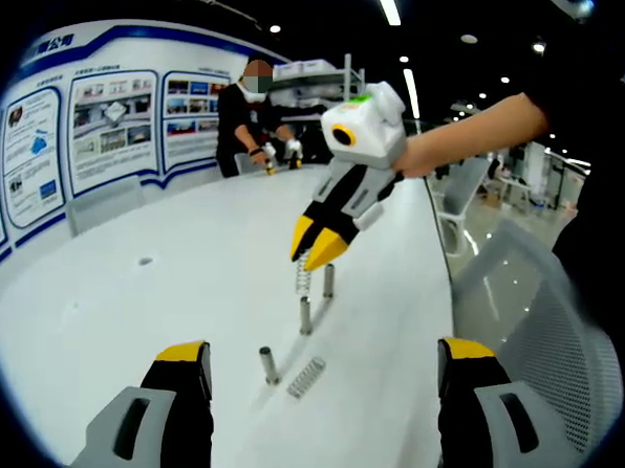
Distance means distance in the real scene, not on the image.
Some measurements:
As the crow flies, pixel (483,235) to pixel (489,210) is 1.53 metres.
Looking through the camera, pixel (208,65) is about 1.77 metres away.
Relative to the camera, pixel (483,235) sits at a depth of 2.07 metres.
The actual distance between pixel (284,169) and pixel (286,204) is close to 0.92 metres.
The distance between the lens and pixel (149,158) is 1.62 metres.
Along the camera's viewing axis, pixel (489,210) is 3.04 metres out.
Depth-wise, of pixel (286,204) and pixel (396,218), the nearer is pixel (396,218).
